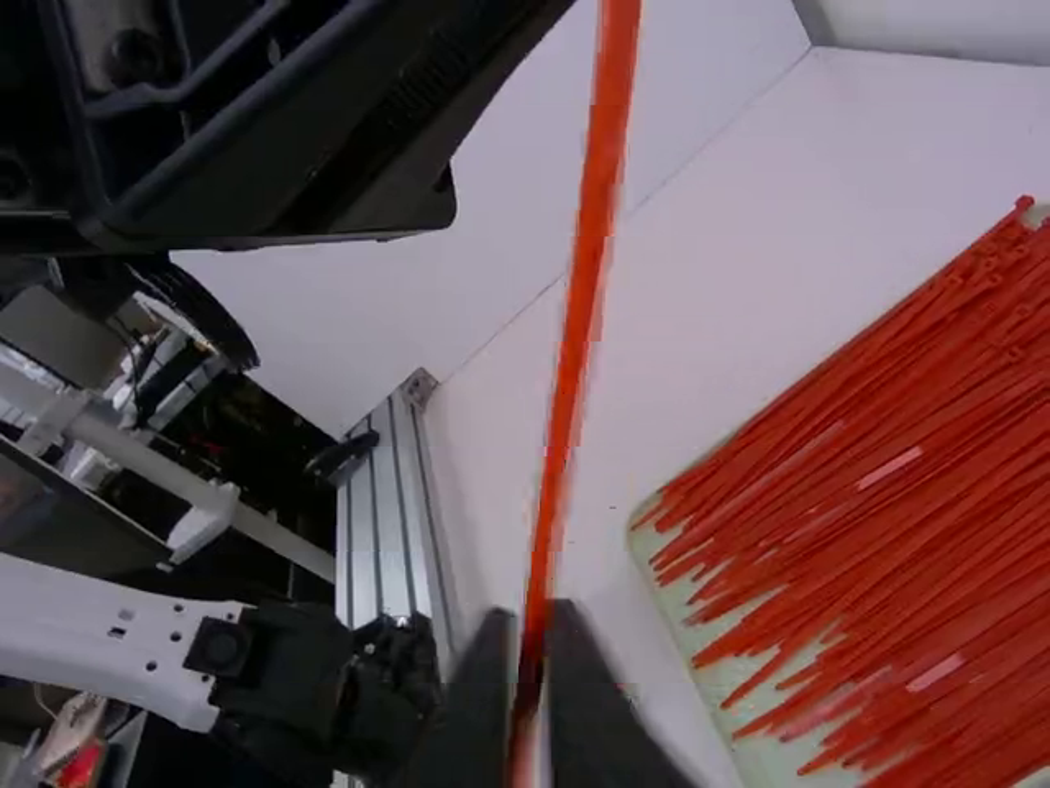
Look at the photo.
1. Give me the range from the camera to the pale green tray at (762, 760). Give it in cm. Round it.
Roughly 35 centimetres.
